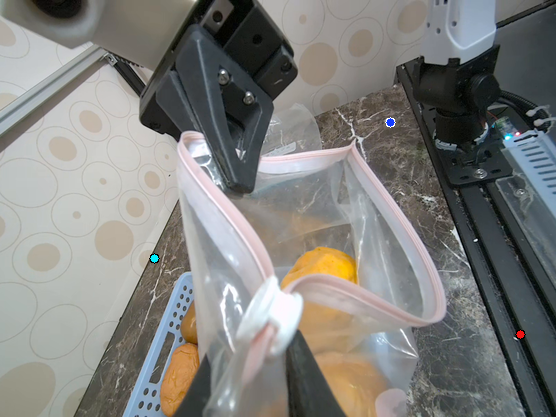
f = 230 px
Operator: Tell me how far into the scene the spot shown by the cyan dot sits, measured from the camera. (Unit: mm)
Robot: Approx. 645 mm
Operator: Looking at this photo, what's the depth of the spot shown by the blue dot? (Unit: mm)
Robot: Approx. 532 mm
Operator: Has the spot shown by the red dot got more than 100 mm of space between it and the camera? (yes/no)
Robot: Yes
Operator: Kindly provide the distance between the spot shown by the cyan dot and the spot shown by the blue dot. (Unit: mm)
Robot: Approx. 683 mm
